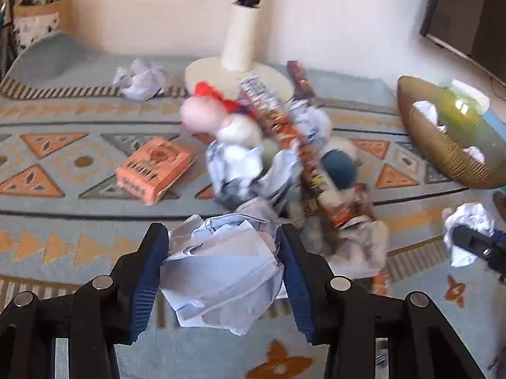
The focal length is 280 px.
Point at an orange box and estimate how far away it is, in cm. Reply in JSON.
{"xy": [152, 168], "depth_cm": 21.9}
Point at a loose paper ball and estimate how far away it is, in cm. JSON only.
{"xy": [141, 78], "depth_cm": 30.7}
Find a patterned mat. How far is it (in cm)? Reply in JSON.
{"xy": [42, 263], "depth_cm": 15.7}
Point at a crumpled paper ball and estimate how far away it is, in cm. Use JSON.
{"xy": [222, 277], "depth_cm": 9.2}
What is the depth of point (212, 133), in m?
0.236
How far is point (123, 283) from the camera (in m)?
0.073
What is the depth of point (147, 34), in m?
0.415
